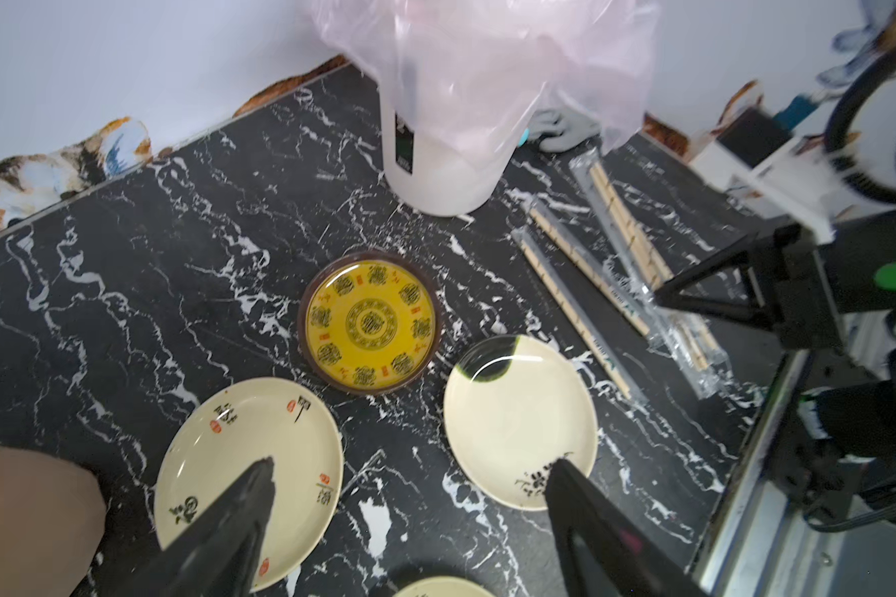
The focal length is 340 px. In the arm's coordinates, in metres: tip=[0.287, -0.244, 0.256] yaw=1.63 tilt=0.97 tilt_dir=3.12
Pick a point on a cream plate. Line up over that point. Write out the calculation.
Cream plate: at (233, 426)
Going straight down, the gripper lands at: (385, 483)
Gap right in the picture ≈ -0.138 m
Gap up in the picture ≈ 0.043 m
Picture right, in the arm's axes = (cos(yaw), sin(yaw)) = (cos(1.63), sin(1.63)) = (-0.059, 0.998)
Picture up, in the arm's axes = (-sin(yaw), cos(yaw)) = (-0.998, -0.059)
Move = gap right · picture right + gap up · picture up = -0.138 · (-0.059, 0.998) + 0.043 · (-0.998, -0.059) = (-0.035, -0.140) m
Target = tip + move = (0.287, -0.244) + (-0.035, -0.140) = (0.252, -0.384) m
Length of the move = √((-0.035)² + (-0.140)²) = 0.144 m
Lined up before the move (within 0.02 m)? 0.144 ≥ 0.02, so no
